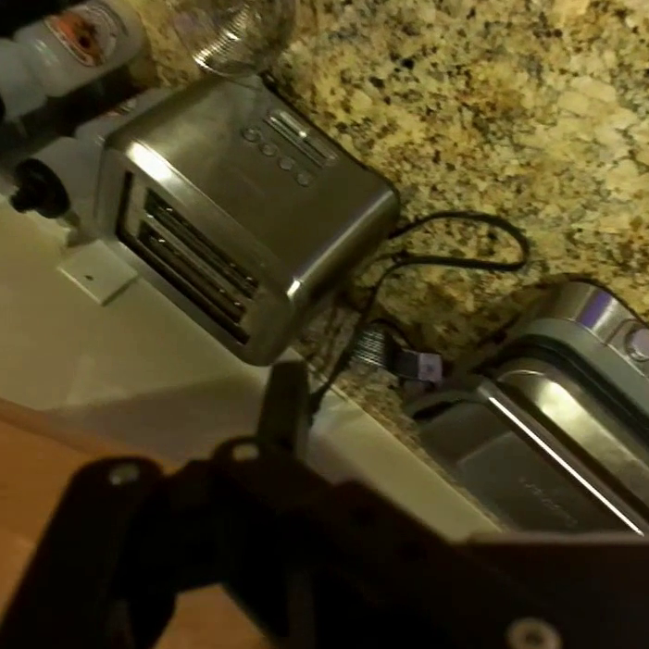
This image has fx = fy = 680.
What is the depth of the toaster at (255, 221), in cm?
65.7
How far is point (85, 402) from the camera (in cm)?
74.1
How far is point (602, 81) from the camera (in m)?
0.568
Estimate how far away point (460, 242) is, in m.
0.757
